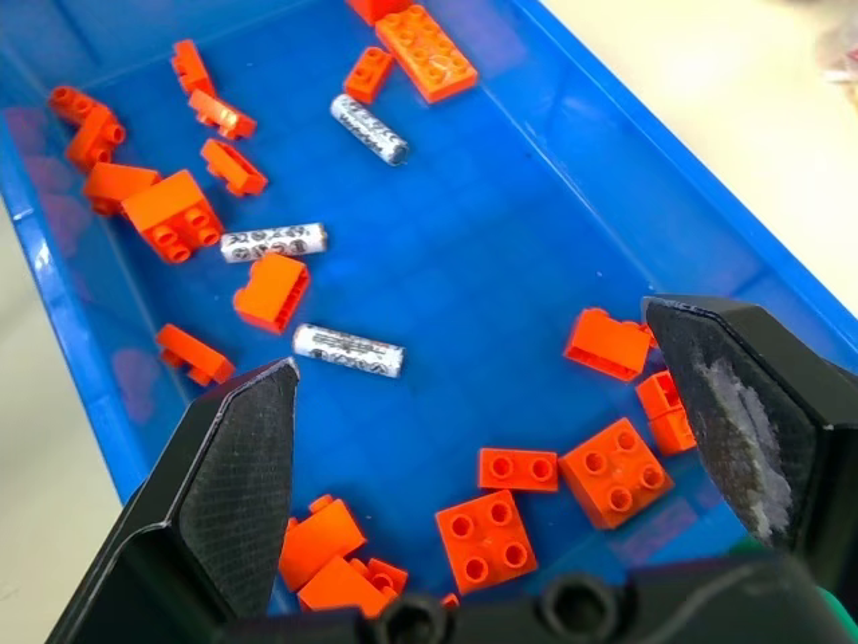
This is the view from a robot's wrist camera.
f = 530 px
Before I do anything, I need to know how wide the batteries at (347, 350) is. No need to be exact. 13 mm.
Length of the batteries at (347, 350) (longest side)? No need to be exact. 45 mm.
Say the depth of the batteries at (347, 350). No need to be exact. 215 mm.
